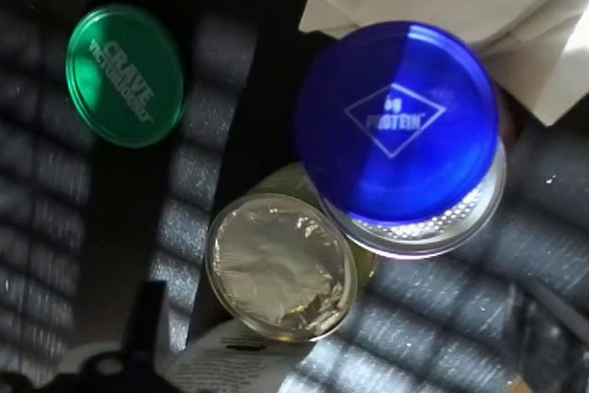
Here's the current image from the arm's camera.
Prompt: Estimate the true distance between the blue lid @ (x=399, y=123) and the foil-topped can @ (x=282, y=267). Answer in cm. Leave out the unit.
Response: 13.6

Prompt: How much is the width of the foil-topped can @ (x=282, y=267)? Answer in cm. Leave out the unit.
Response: 8.6

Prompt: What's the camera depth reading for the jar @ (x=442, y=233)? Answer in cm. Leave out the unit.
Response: 27.6

